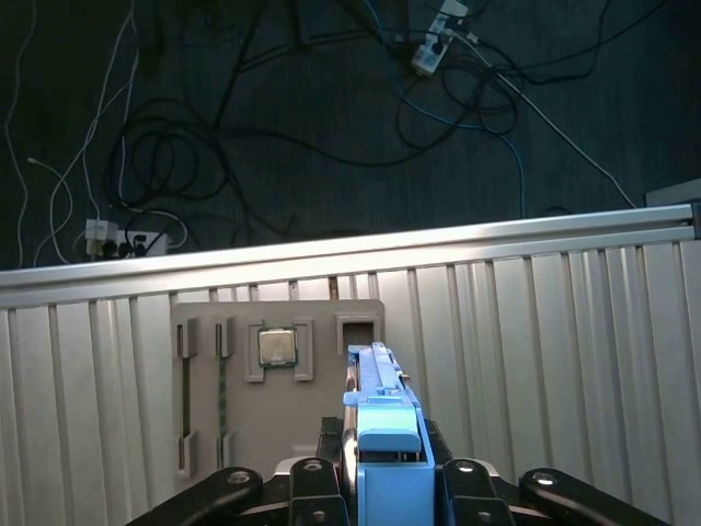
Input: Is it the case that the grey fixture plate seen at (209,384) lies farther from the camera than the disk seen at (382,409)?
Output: yes
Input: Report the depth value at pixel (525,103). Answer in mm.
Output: 1307 mm
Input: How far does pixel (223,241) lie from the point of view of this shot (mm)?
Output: 1252 mm
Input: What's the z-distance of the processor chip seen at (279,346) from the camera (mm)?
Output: 411 mm
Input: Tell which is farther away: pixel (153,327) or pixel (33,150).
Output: pixel (33,150)
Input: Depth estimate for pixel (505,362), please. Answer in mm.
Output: 436 mm
